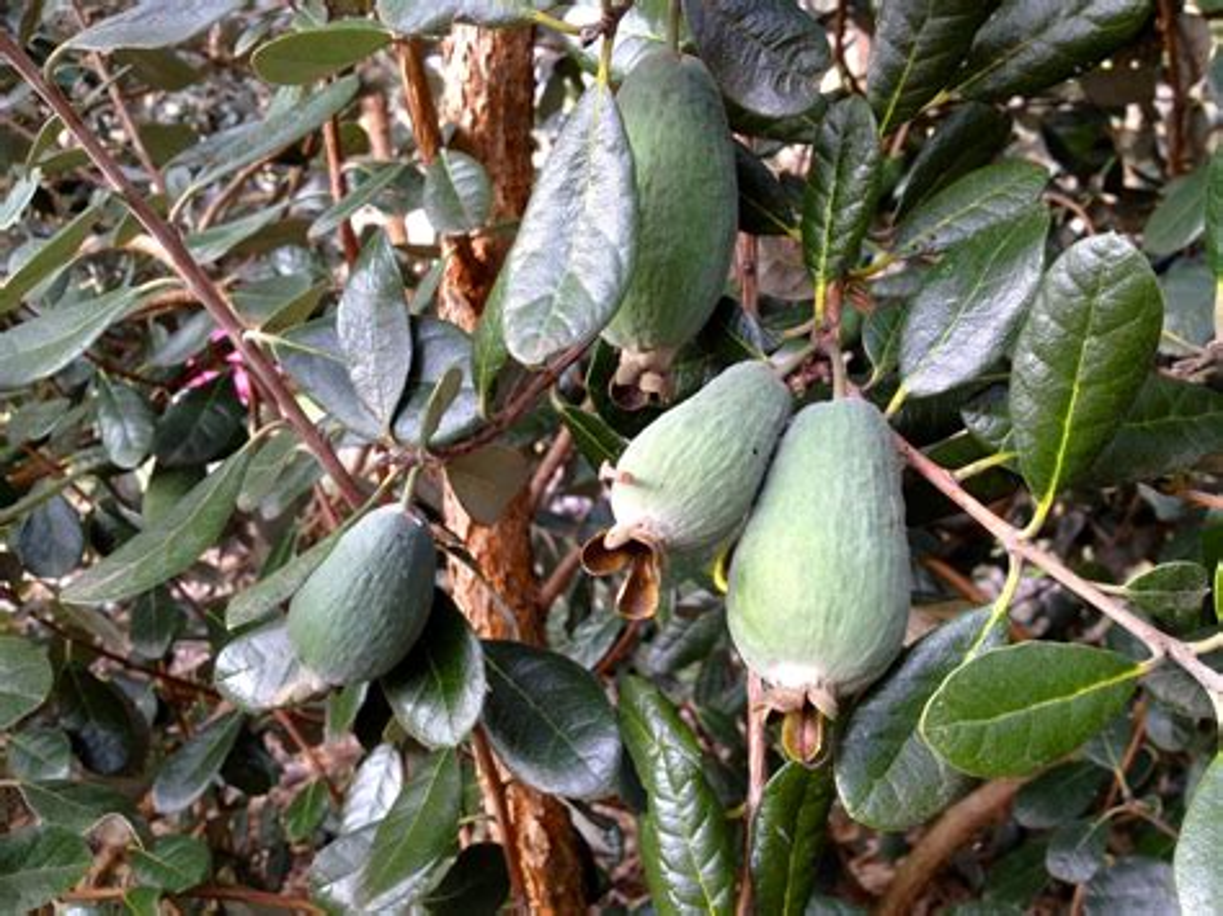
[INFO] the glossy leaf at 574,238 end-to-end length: 5.2 centimetres.
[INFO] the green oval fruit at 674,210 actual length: 6.3 centimetres.
